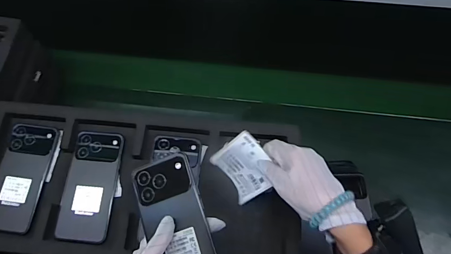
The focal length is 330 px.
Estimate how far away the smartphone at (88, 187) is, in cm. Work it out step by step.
Edges: (105, 132), (79, 242)
Physical size across the line of sight: about 16.8 cm
Size in pixels = sqrt((105 - 79)^2 + (242 - 132)^2) = 113 px
Depth = focal length * physical size / size in pixels = 330 * 16.8 / 113 = 49.1 cm
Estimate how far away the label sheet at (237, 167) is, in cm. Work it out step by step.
Edges: (228, 141), (263, 192)
Physical size across the line of sight: about 8.6 cm
Size in pixels = sqrt((263 - 228)^2 + (192 - 141)^2) = 62 px
Depth = focal length * physical size / size in pixels = 330 * 8.6 / 62 = 45.8 cm
